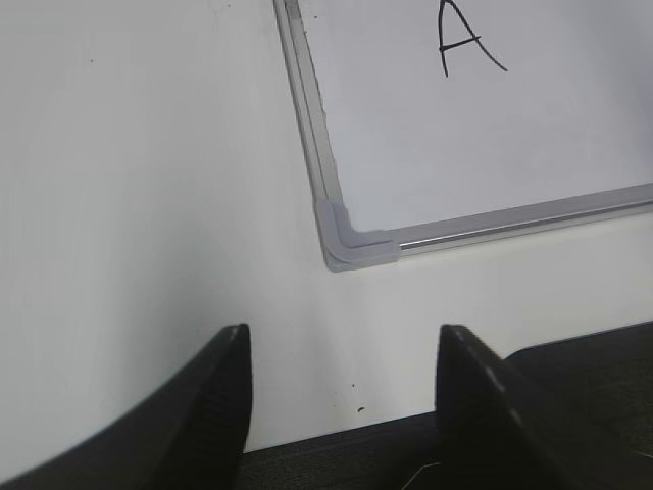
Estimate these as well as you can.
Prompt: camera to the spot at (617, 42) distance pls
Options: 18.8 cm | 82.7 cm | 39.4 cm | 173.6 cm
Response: 39.4 cm

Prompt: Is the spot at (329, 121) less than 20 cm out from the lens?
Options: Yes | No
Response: No

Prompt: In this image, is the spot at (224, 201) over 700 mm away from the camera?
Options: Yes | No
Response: No

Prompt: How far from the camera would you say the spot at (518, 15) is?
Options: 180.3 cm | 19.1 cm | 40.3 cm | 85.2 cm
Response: 40.3 cm

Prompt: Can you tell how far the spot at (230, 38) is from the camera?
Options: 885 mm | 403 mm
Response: 403 mm

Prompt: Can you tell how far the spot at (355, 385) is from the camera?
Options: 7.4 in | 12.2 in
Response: 12.2 in

